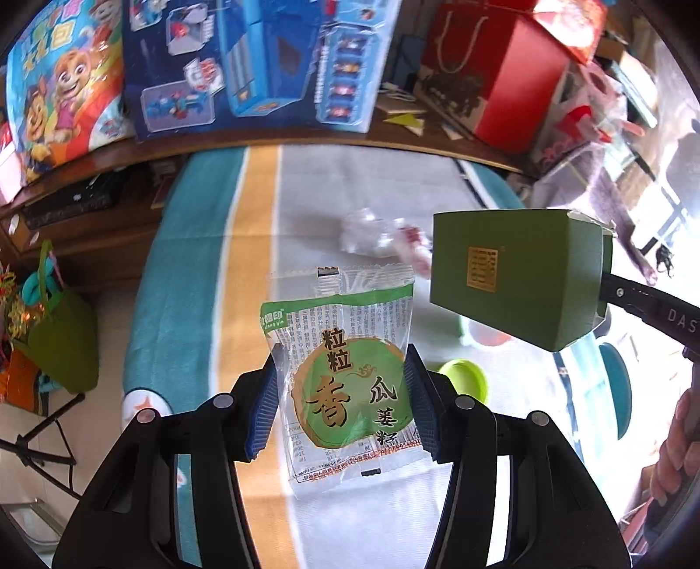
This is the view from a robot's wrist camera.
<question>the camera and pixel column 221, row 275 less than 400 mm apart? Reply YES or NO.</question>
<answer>YES</answer>
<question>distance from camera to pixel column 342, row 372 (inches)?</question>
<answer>4.2 in</answer>
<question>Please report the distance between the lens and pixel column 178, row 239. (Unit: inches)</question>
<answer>10.2 in</answer>
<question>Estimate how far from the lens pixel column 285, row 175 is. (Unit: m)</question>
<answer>0.345 m</answer>
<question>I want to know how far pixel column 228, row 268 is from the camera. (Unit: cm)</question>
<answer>24.9 cm</answer>
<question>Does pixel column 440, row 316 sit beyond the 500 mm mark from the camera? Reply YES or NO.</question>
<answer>NO</answer>
